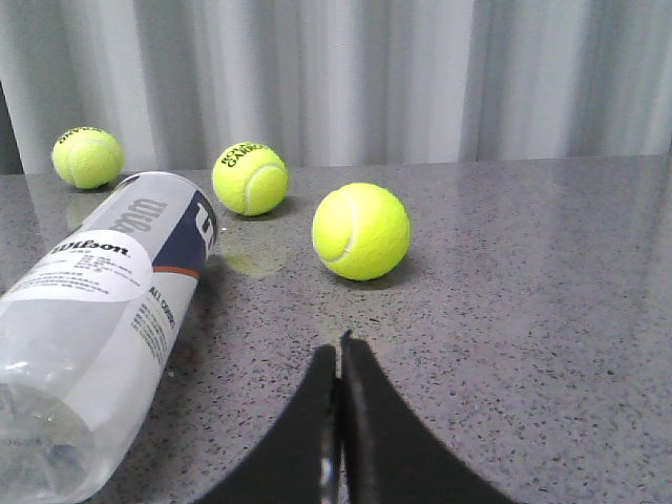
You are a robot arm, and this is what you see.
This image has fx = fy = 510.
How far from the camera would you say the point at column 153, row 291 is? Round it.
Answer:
Estimated at 9 inches.
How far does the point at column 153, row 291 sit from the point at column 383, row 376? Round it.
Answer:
They're about 6 inches apart.
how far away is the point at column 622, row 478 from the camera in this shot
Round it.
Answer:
About 8 inches from the camera.
